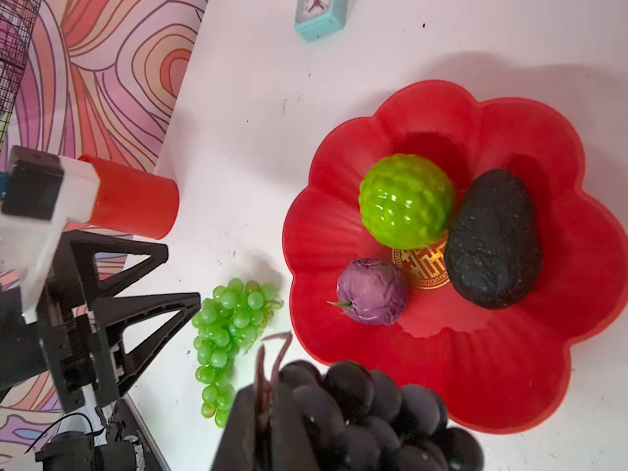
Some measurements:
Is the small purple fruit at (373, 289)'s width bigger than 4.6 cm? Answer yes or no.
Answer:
Yes
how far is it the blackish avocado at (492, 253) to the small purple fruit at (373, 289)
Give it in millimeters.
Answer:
approx 94 mm
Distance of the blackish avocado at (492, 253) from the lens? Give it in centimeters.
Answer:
The depth is 24.9 cm.
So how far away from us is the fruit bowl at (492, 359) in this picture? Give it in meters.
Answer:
About 0.263 m from the camera.
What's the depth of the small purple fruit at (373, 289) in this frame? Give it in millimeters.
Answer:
307 mm, roughly.
